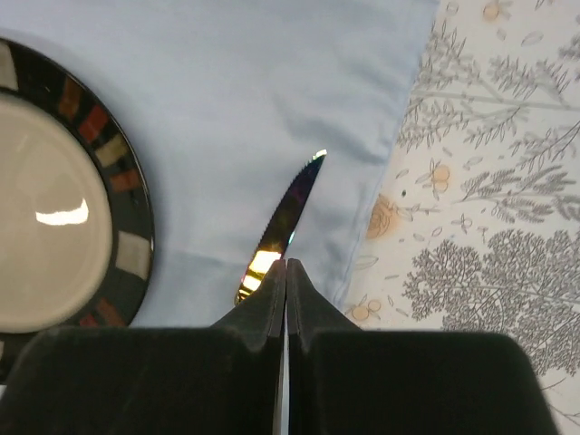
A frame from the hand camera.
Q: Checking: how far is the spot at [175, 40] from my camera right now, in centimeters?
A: 21.9
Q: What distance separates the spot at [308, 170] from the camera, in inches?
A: 9.0
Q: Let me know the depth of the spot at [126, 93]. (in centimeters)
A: 22.6
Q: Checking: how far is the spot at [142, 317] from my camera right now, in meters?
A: 0.252
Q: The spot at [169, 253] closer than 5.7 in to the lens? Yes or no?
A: no
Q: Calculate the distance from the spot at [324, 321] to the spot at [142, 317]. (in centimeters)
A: 20.9
